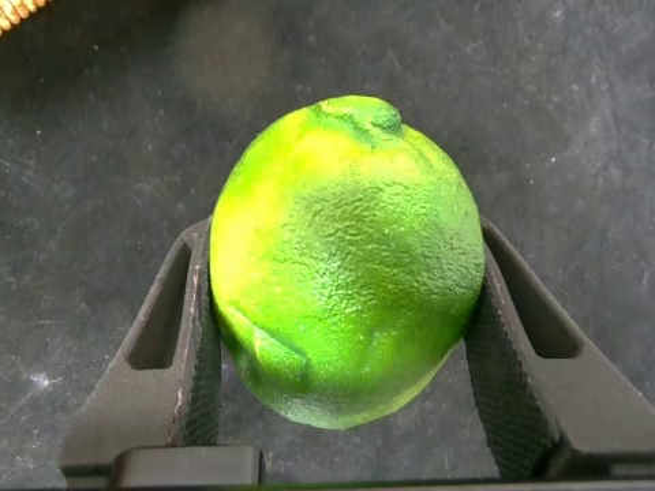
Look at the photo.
**Please report the distance between the lens and the green lime seen at column 344, row 259.**
7.3 centimetres

**What's the distance from my viewpoint to the surface at column 590, row 284?**
18.6 centimetres

**How far away does the surface at column 449, row 149 sit from the point where this was shot?**
15.8 centimetres

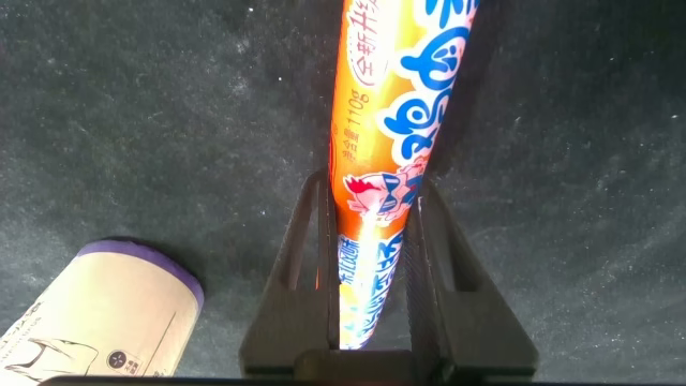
**Please report the distance between the lens and the sausage seen at column 391, row 160.**
8.8 centimetres

**What's the distance from my viewpoint to the surface at column 321, row 131?**
10.9 centimetres

**How far away does the surface at column 536, row 25 sit from the point where this was shot?**
8.3 centimetres

